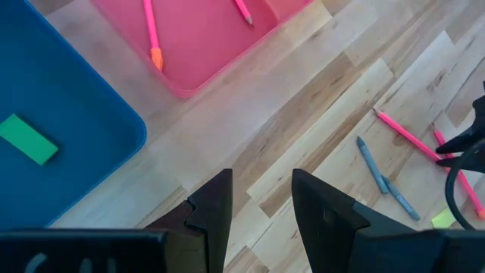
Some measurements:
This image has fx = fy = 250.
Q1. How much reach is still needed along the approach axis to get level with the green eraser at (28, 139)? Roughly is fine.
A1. About 11 centimetres.

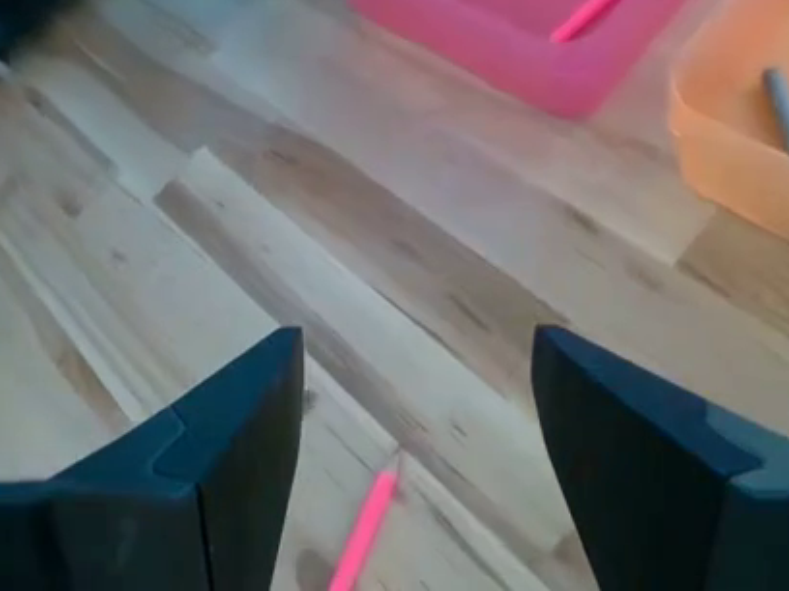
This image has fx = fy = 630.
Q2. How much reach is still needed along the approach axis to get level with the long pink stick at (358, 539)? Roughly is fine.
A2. About 11 centimetres.

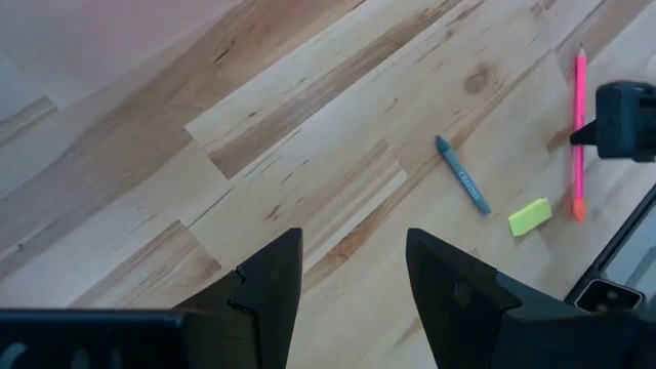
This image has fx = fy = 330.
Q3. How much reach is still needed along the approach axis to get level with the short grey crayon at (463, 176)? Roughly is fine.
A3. About 18 centimetres.

